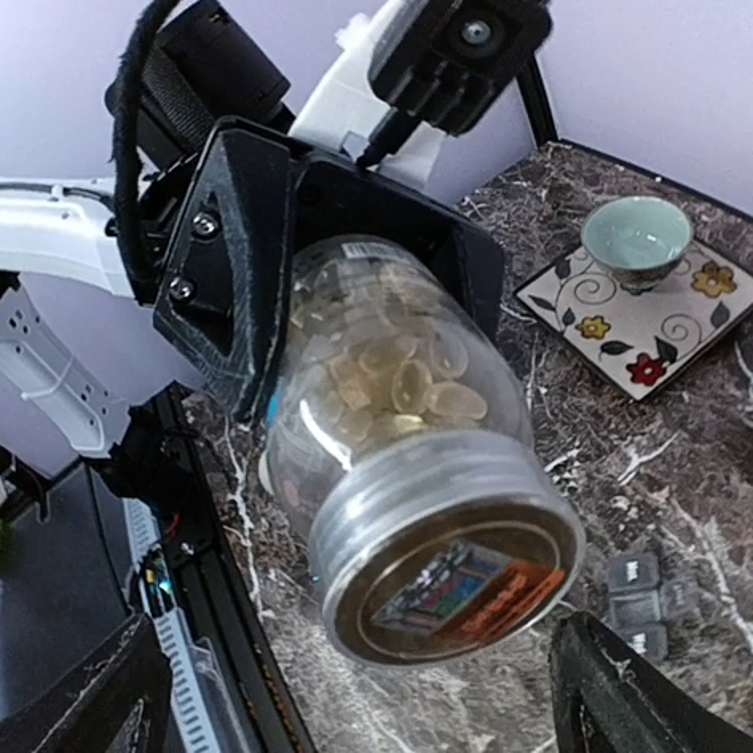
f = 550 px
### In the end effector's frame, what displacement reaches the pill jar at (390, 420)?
0.2 inches right, 1.8 inches up and 0.2 inches forward

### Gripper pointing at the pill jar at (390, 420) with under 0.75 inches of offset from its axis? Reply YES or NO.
NO

